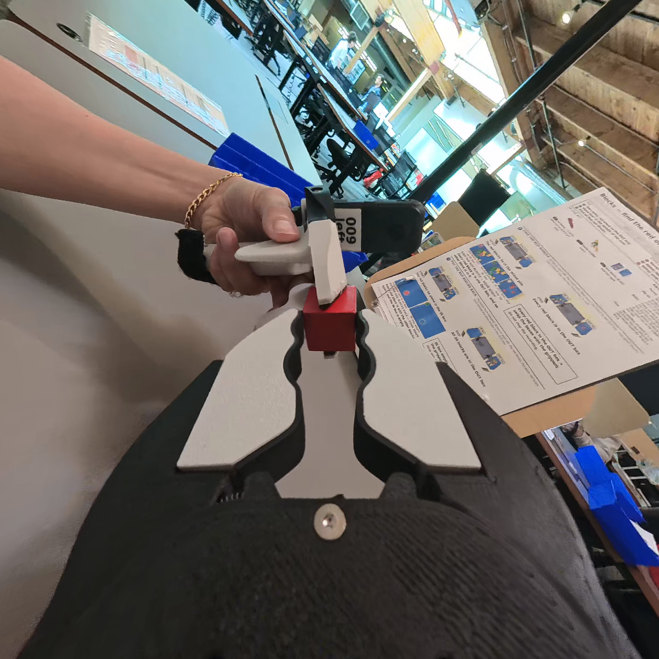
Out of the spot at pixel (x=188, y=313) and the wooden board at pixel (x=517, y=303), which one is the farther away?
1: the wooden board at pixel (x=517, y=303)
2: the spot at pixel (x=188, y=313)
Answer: 1: the wooden board at pixel (x=517, y=303)
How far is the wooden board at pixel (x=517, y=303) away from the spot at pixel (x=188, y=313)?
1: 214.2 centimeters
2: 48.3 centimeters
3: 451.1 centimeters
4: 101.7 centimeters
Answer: 2: 48.3 centimeters
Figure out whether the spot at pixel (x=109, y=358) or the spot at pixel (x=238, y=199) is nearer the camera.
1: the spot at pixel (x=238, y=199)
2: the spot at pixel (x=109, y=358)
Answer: 1: the spot at pixel (x=238, y=199)
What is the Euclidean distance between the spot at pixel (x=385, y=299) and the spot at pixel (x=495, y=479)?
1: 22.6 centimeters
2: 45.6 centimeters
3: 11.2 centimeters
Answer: 2: 45.6 centimeters
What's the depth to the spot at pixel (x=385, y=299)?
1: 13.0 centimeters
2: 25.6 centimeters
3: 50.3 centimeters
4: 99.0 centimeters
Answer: 3: 50.3 centimeters
